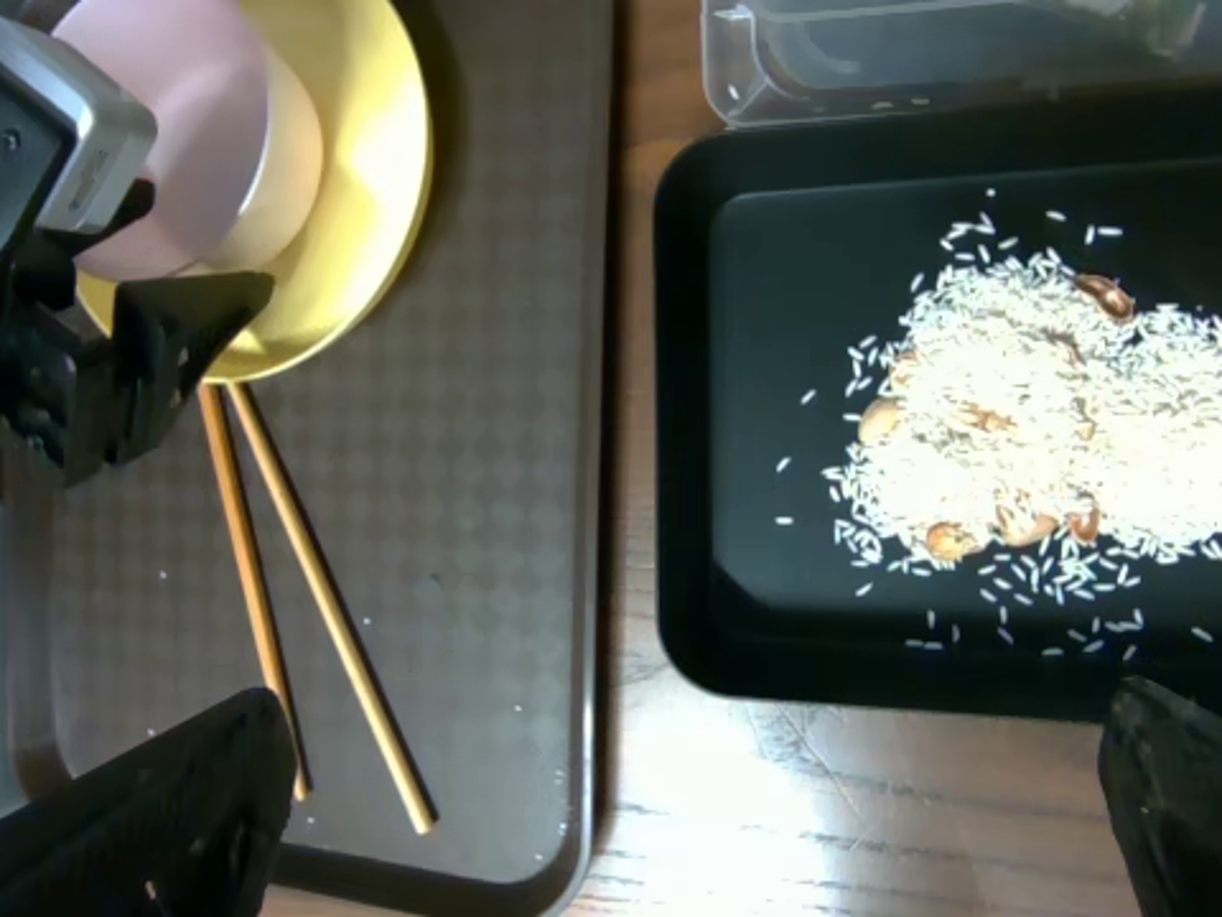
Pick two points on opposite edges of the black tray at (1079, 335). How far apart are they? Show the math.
Actual size ≈ 19.5 cm
Opposite edges: (1079, 100), (1079, 717)
Apparent size = 717 - 100 = 617 px
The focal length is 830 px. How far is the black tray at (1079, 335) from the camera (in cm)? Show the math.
Depth = focal length × actual size / apparent size = 830 × 19.5 / 617 = 26.2 cm
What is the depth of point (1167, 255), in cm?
26.9
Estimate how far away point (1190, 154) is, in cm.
26.4
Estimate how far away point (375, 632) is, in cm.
35.3
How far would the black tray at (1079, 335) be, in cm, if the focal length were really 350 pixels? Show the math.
Depth = focal length × actual size / apparent size = 350 × 19.5 / 617 = 11.1 cm
